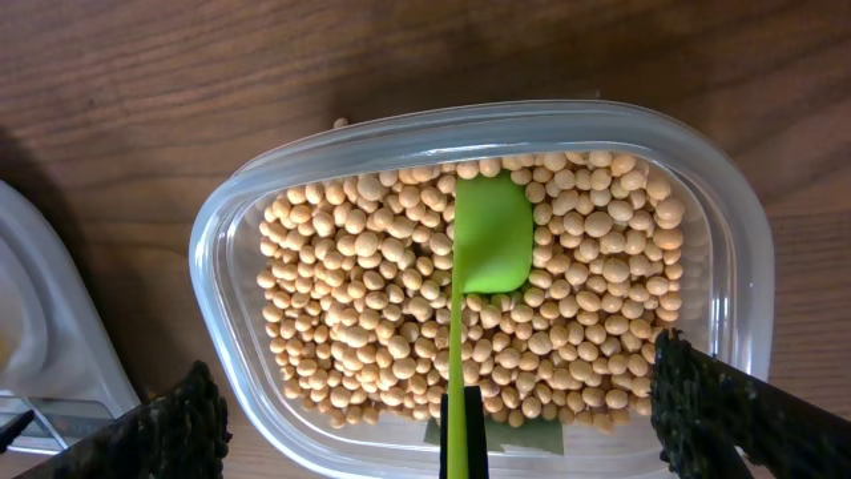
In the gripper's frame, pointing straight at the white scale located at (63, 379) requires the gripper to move down.
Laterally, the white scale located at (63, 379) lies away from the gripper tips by 22.4 cm to the left.
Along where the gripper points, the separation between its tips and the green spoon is 4.6 cm.
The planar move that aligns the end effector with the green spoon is 2.2 cm to the right and 0.8 cm up.
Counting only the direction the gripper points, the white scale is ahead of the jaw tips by 13.2 cm.
